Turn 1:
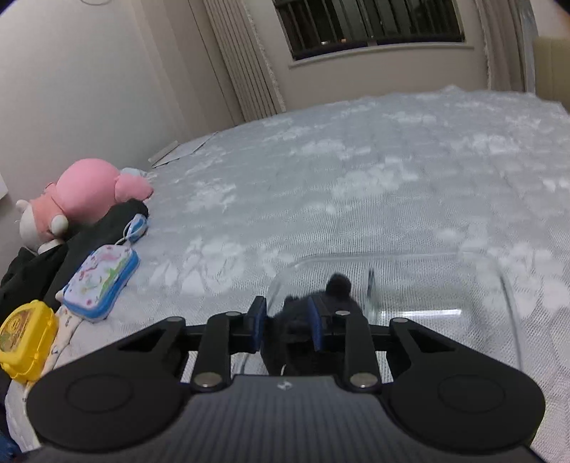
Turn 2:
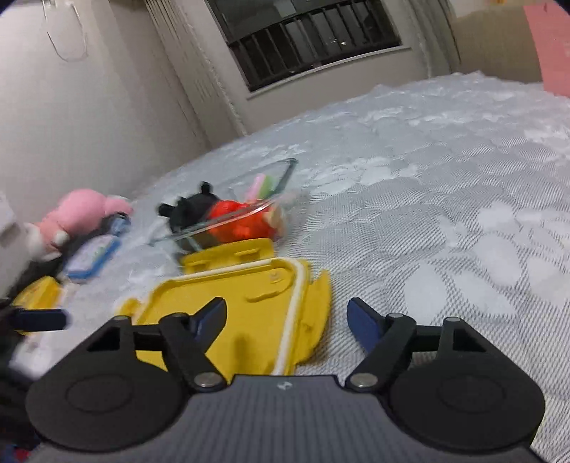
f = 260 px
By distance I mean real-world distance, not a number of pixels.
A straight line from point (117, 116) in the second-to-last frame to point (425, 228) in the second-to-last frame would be 1.29 m long.
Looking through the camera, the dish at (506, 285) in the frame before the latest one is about 0.19 m away.
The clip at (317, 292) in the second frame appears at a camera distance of 0.18 m.
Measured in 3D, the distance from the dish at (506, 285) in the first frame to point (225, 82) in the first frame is 2.17 m.
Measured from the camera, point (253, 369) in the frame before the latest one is 0.19 m away.
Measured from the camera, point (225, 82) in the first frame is 1.80 m away.
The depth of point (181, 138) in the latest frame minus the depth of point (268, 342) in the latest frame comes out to 1.73 m.
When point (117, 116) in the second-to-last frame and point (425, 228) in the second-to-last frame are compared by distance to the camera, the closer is point (425, 228) in the second-to-last frame.
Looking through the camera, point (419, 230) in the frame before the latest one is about 0.29 m away.
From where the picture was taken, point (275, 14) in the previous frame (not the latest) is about 1.45 m away.
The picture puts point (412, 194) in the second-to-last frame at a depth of 0.36 m.
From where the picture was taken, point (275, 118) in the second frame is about 2.08 m away.
